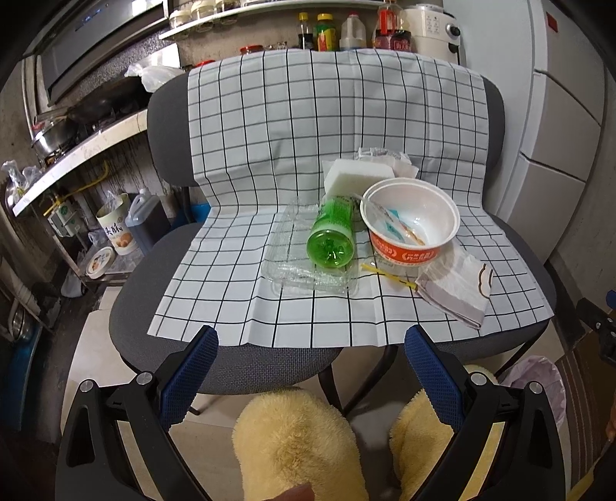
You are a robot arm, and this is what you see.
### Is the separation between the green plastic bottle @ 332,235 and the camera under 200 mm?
No

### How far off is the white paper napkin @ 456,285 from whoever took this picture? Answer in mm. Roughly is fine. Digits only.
308

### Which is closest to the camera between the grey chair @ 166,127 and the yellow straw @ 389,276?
yellow straw

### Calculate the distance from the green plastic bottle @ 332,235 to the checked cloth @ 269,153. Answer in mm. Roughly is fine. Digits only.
232

